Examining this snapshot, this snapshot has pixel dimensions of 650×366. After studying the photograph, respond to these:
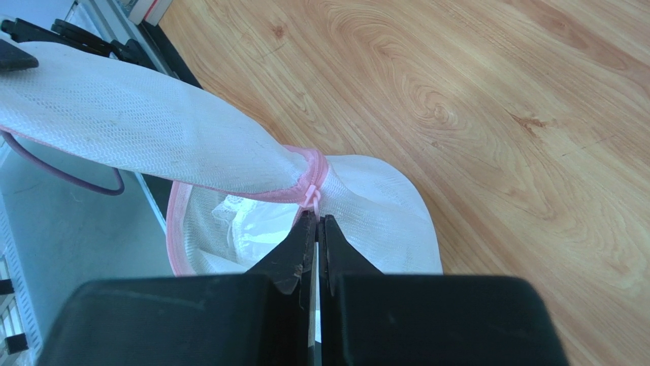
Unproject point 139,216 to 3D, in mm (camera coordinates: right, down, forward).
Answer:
(-243, 46, 437)

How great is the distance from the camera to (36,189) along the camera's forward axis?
586 mm

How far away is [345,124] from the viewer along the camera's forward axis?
12.23 inches

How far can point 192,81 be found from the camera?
0.419m

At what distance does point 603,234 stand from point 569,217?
0.068 feet

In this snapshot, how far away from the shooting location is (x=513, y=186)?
0.790 ft

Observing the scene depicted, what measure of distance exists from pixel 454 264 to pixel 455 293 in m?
0.246

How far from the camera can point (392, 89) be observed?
292mm

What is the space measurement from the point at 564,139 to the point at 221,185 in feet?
0.772

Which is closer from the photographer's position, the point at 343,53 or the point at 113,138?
the point at 113,138

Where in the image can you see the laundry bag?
(137,126)

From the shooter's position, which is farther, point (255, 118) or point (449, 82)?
point (255, 118)

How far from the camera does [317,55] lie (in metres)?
0.332

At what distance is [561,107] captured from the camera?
0.758 feet

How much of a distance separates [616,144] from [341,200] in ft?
0.651

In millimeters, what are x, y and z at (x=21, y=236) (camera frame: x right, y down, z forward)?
(-552, 100, 598)

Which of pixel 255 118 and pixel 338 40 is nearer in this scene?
pixel 338 40

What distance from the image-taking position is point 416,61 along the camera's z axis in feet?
0.931
